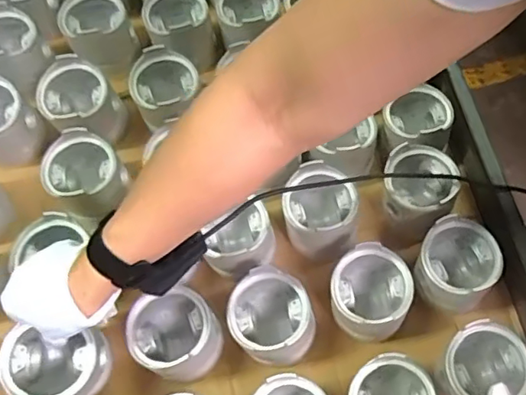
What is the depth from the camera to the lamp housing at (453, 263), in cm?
61.5
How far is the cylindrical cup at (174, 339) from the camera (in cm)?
58.2
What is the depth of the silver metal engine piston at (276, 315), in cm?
59.3
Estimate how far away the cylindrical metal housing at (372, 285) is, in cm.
60.1
